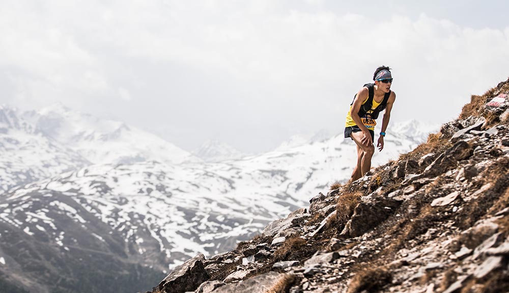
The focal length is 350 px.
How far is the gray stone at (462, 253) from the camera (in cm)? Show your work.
Endpoints: (455, 258), (472, 249)
Physical size ~ 33.1 cm
Size in pixels = sqrt((472 - 455)**2 + (258 - 249)**2) = 19 px
Depth = focal length * physical size / size in pixels = 350 * 33.1 / 19 = 609.7 cm
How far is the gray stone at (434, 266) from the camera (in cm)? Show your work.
Endpoints: (424, 267), (443, 264)
Physical size ~ 34.2 cm
Size in pixels = sqrt((443 - 424)**2 + (267 - 264)**2) = 19 px
Depth = focal length * physical size / size in pixels = 350 * 34.2 / 19 = 630.0 cm
